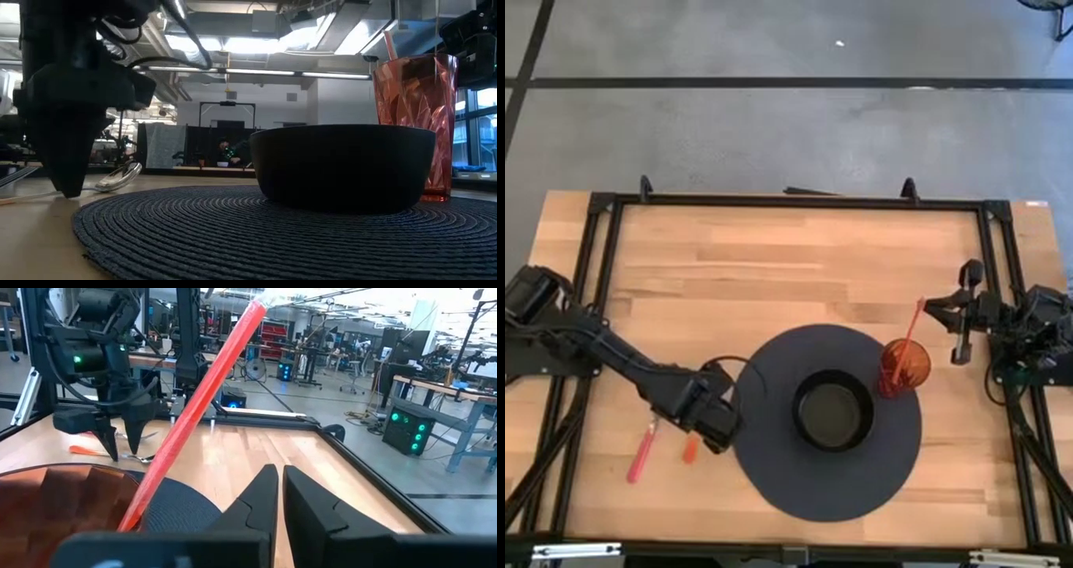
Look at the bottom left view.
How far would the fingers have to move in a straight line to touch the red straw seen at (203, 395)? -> It's 4.5 centimeters.
